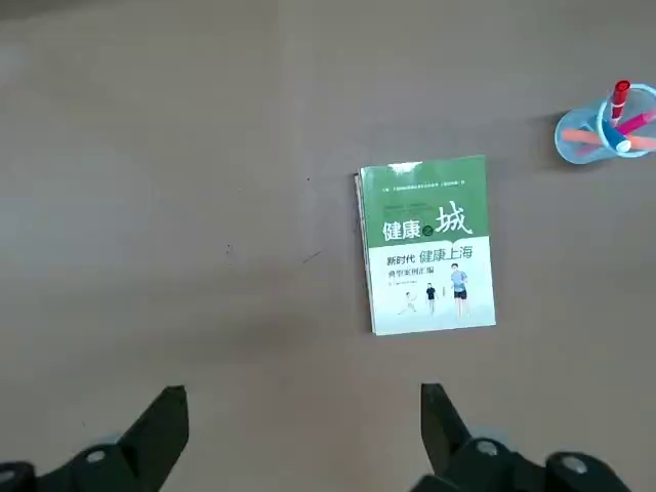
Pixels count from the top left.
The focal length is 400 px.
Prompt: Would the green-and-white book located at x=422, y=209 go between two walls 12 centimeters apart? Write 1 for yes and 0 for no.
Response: 0

